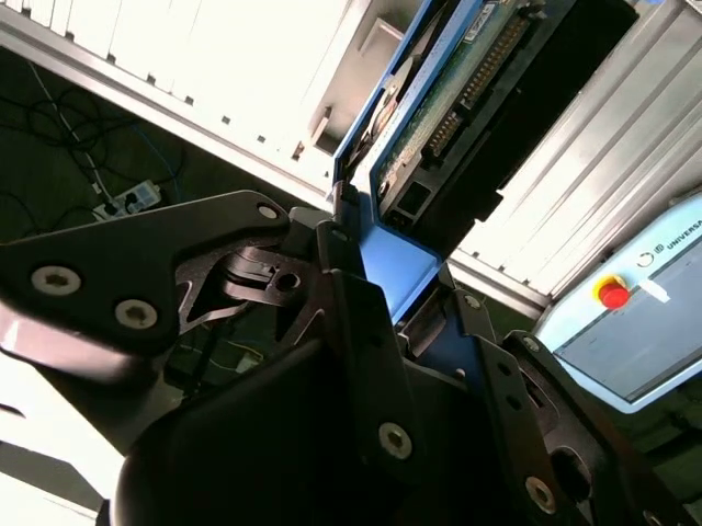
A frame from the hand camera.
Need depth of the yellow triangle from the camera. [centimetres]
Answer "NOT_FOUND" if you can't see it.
NOT_FOUND
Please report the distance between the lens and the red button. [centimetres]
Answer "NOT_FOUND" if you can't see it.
Roughly 48.1 cm.
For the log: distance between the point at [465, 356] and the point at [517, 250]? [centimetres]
Roughly 44.8 cm.
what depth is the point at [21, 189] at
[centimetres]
Roughly 138.1 cm.
